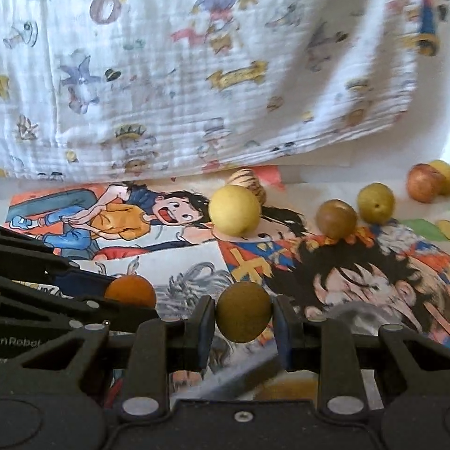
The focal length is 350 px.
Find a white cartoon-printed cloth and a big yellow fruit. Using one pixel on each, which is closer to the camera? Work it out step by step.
White cartoon-printed cloth: pixel (61, 39), depth ≈ 30.2 cm
Big yellow fruit: pixel (233, 205), depth ≈ 37.1 cm
Compare the depths: 30.2 < 37.1
Closer to the camera: white cartoon-printed cloth
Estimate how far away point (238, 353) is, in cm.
25.8
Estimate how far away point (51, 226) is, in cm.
35.6
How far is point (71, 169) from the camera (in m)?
0.386
